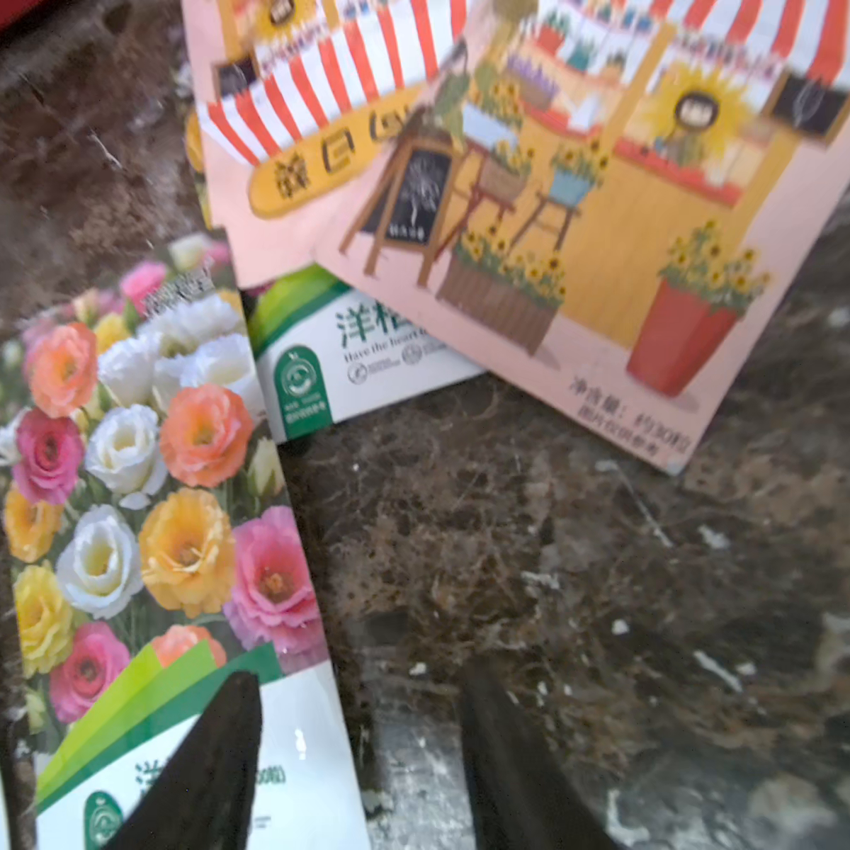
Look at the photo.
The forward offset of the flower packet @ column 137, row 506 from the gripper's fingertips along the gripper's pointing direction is 6.7 centimeters.
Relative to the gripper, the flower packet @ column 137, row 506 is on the left.
